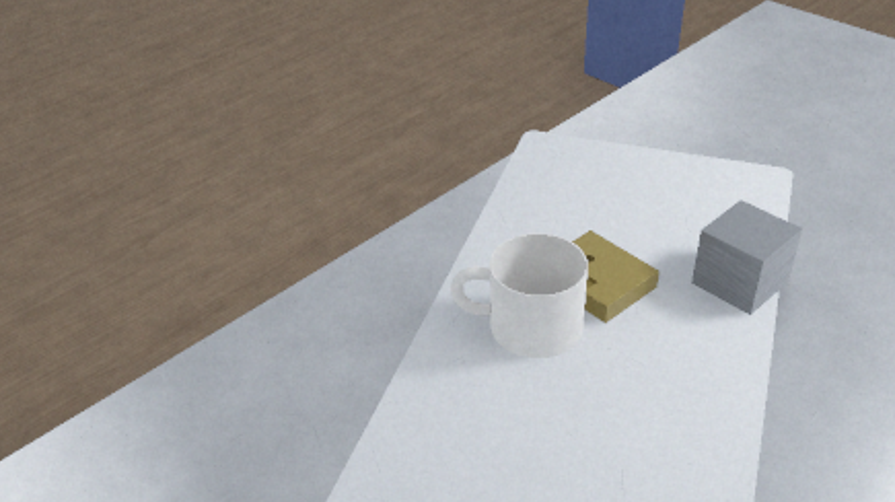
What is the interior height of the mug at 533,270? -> about 62 mm
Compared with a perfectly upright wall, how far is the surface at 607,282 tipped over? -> about 90°
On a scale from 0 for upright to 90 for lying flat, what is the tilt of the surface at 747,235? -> about 90°
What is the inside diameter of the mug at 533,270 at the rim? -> about 72 mm
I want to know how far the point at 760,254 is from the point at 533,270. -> about 176 mm
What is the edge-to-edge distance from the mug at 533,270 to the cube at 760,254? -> about 104 mm
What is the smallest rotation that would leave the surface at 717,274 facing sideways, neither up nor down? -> about 0°
